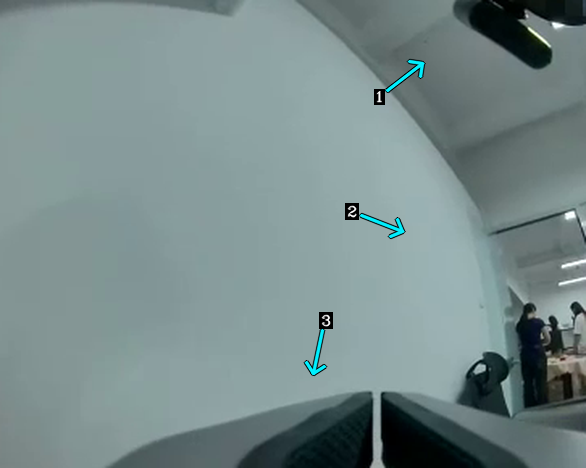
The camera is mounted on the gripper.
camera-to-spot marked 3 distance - 428 mm
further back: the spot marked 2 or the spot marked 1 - the spot marked 1
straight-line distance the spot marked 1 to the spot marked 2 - 2051 mm
